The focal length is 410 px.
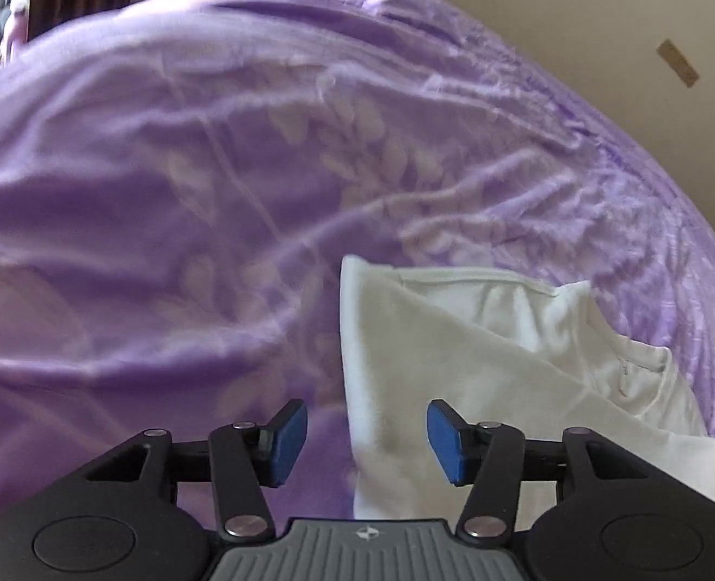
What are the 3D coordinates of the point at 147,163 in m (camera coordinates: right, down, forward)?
(-0.105, -0.065, 0.177)

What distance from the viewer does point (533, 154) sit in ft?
1.43

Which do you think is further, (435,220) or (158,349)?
(435,220)

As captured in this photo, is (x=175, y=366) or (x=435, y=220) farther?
(x=435, y=220)

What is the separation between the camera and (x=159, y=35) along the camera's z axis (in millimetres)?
212

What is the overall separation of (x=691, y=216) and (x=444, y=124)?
0.90m

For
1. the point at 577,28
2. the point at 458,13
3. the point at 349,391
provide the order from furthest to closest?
the point at 577,28
the point at 458,13
the point at 349,391

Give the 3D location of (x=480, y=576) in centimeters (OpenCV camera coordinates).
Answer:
(1.8, 4.1, 4.6)

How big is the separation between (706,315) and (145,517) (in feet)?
2.51

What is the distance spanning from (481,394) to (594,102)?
69.29 inches

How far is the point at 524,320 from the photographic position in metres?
0.27

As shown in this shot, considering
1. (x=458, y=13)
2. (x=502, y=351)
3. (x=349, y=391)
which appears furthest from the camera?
(x=458, y=13)

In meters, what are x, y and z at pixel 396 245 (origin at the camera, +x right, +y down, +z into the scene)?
(0.025, -0.029, 0.258)

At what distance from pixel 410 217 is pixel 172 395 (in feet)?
0.64

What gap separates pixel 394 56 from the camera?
0.40 metres

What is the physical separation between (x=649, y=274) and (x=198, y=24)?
0.58 meters

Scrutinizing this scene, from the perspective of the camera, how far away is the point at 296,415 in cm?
12.0

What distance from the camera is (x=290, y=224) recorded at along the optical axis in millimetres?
224

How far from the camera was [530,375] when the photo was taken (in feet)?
0.81

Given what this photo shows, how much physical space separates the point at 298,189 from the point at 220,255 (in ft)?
0.23

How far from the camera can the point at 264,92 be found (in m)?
0.24

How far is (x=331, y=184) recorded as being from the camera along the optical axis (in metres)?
0.25

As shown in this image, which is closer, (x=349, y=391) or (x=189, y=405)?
(x=189, y=405)
